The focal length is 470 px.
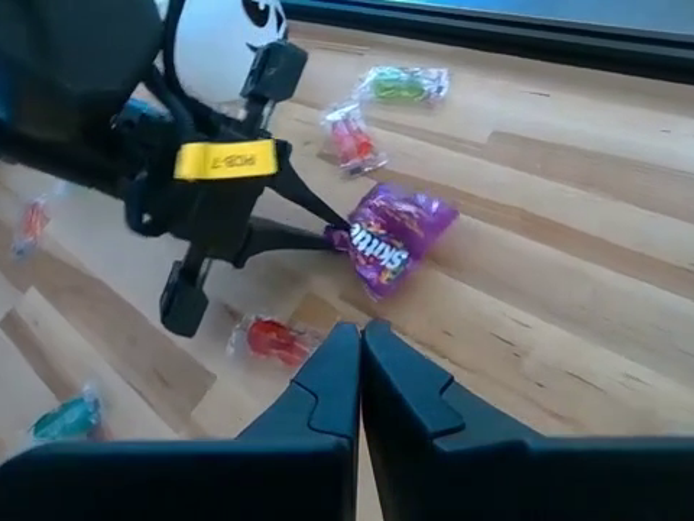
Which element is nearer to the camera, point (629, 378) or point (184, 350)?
point (629, 378)

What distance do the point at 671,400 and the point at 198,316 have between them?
0.823 feet

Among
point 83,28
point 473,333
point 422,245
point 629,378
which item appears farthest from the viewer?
point 422,245

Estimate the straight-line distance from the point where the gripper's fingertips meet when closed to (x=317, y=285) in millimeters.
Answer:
212

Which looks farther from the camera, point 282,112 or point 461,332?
point 282,112

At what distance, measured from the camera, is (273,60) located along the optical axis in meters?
0.26

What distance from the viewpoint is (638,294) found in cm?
25.8

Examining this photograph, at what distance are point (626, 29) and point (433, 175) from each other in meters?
0.16

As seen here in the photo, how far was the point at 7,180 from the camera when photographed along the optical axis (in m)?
0.51

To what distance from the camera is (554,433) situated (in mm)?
238

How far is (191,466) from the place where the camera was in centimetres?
3.4

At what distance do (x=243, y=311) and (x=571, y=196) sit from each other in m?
0.23

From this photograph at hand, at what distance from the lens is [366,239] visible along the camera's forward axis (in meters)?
0.31

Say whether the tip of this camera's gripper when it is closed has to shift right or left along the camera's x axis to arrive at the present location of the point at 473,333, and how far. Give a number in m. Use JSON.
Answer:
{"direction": "right", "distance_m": 0.068}

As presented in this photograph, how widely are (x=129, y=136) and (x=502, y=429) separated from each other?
23.4 centimetres

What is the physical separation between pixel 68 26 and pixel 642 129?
0.32 meters

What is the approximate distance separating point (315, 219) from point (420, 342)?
0.12 m

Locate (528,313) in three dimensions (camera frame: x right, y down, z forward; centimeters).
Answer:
(10.1, 3.0, 27.0)

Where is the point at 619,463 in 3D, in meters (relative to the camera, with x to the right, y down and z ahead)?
(0.020, 0.015, 0.036)

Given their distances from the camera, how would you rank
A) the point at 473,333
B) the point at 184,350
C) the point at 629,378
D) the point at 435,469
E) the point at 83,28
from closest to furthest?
1. the point at 435,469
2. the point at 83,28
3. the point at 629,378
4. the point at 473,333
5. the point at 184,350

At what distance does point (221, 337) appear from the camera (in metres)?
0.32

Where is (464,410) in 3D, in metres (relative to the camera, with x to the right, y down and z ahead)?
(0.016, 0.021, 0.066)

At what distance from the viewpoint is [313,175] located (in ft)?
1.21

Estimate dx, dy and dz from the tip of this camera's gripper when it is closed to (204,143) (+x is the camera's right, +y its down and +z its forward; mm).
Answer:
(-71, -73, 107)

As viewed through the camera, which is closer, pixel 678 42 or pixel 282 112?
pixel 678 42

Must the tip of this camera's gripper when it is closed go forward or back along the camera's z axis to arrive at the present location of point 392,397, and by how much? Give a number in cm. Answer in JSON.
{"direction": "back", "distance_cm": 3.5}

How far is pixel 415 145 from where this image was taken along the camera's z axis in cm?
35.3
